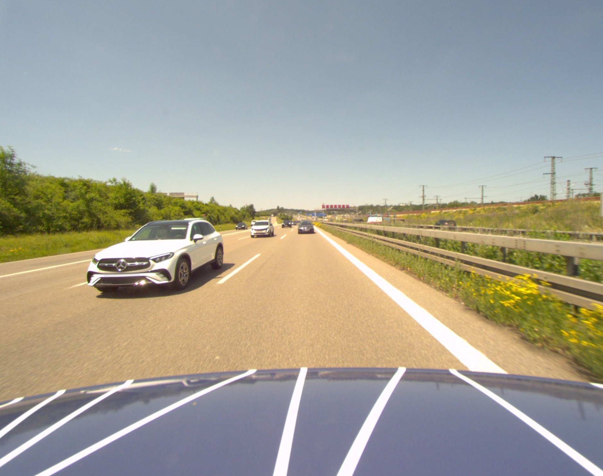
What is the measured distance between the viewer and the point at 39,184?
26274 mm

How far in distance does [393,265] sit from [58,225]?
28457mm

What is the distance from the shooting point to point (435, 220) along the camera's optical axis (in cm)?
5810

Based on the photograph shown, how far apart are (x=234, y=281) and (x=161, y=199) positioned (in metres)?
46.2

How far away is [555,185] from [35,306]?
236ft

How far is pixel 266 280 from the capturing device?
8.23m

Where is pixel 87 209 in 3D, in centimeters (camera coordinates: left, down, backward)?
(2021, -268, -2761)

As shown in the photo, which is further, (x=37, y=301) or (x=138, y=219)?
(x=138, y=219)

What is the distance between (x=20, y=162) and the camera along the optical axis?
2342cm

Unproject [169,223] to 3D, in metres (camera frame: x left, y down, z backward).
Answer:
(20.38, -2.28, -45.12)

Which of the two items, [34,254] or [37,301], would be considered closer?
[37,301]

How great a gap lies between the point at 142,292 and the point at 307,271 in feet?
15.0

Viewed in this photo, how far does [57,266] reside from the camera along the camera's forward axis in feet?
41.3

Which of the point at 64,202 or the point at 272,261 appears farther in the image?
the point at 64,202

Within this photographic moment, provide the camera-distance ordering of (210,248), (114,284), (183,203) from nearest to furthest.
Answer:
(114,284) → (210,248) → (183,203)

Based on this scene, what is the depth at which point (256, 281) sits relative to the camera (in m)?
8.11

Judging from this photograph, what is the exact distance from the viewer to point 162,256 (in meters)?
6.39

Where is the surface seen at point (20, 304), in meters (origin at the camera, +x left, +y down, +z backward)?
(6.13, 1.45, -6.49)

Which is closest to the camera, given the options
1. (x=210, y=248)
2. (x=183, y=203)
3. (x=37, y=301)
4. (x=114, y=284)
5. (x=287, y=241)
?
(x=114, y=284)

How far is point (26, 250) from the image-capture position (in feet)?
59.9

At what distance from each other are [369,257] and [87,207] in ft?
93.2

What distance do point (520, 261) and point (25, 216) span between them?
30.8 meters

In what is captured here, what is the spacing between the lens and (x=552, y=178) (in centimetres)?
5370
